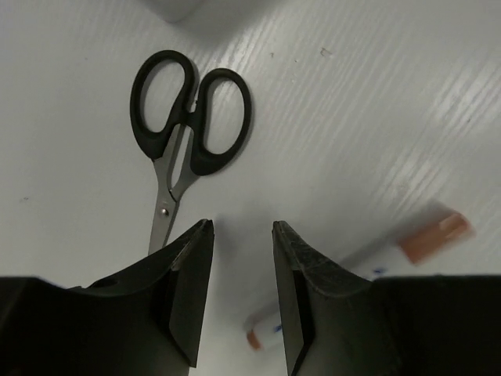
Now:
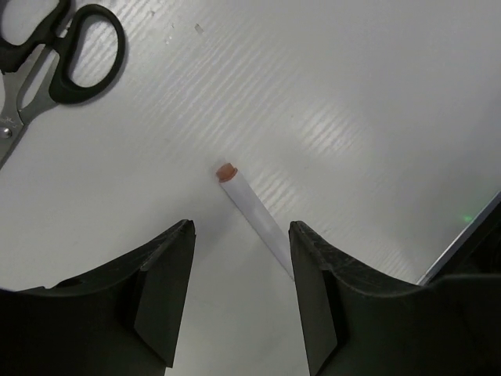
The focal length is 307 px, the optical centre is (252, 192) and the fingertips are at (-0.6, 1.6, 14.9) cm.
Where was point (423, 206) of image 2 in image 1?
out of view
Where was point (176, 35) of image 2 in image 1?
[301, 69]
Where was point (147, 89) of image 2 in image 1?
[280, 139]
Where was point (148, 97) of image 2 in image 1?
[282, 147]
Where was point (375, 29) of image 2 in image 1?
out of view
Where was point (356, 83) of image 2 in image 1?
out of view
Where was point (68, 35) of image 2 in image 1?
[197, 109]
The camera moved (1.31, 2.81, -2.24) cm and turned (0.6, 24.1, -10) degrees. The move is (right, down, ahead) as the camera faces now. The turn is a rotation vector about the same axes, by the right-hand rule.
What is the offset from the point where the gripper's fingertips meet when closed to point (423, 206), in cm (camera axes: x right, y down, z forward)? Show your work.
Same point in image 1: out of view, so can't triangulate
Depth by eye ~ 22.5 cm
Right of the camera = (x - centre x) * depth / focal length = (423 - 252) * 22.5 / 307 = 12.5 cm
Down from the camera = (y - centre y) * depth / focal length = (206 - 192) * 22.5 / 307 = 1.0 cm
Offset = (right, down, depth) - fingertips = (12.5, 1.0, 22.5) - (-0.6, 1.6, 14.9) = (13.1, -0.6, 7.6) cm
Would the fingertips close on that exact spot? no
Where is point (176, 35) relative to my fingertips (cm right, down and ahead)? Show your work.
Same point in image 1: (301, 69)
Lens distortion: small
With the camera's turn undone = (301, 69) rotated by (-0.6, -24.1, 10) degrees = (191, 71)
Disparity in y = 71 - 35 = 36 px
Pixels from centre = 71 - 192 = -121 px
Depth = (focal length * move down - pixels from centre * move ahead) / disparity = (307 * 2.81 - (-121) * (-2.24)) / 36 = (862.67 - 271.04) / 36 = 591.63 / 36 = 16.4 cm
Right of the camera = (x - centre x) * depth / focal length = (176 - 252) * 16.4 / 307 = -4.1 cm
Down from the camera = (y - centre y) * depth / focal length = (35 - 192) * 16.4 / 307 = -8.4 cm
Offset = (right, down, depth) - fingertips = (-4.1, -8.4, 16.4) - (-0.6, 1.6, 14.9) = (-3.5, -10.0, 1.5) cm
Would the fingertips close on that exact spot? no
